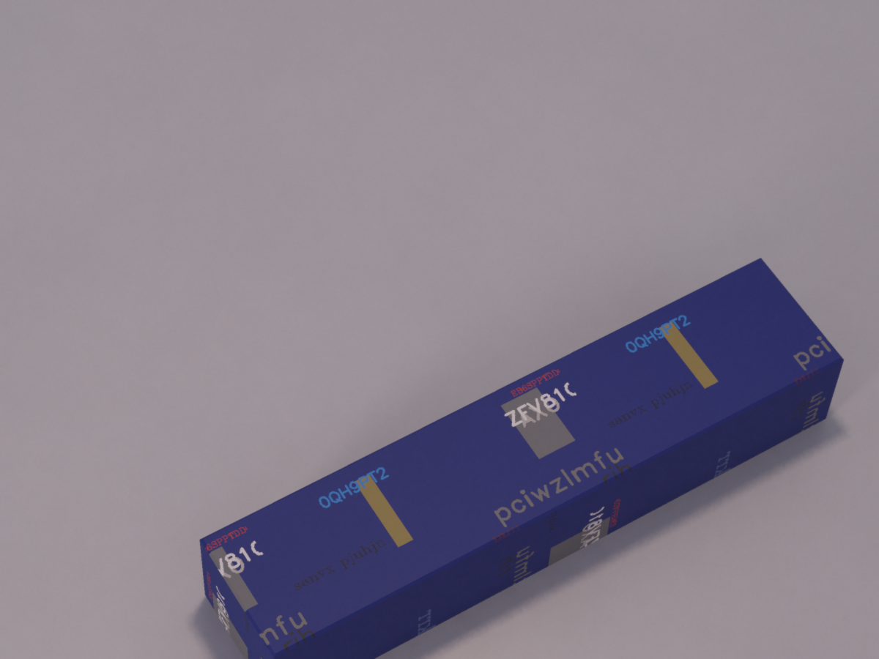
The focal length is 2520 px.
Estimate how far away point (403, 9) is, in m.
0.862
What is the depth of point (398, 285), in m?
0.799
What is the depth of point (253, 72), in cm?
84.5
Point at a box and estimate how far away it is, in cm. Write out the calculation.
Location: (522, 475)
Opposite edges: (226, 629), (820, 331)
Size in the image = sqrt((820 - 226)**2 + (629 - 331)**2) = 665 px
Actual size ~ 19.7 cm
Distance from the camera = focal length * actual size / size in the image = 2520 * 19.7 / 665 = 74.7 cm
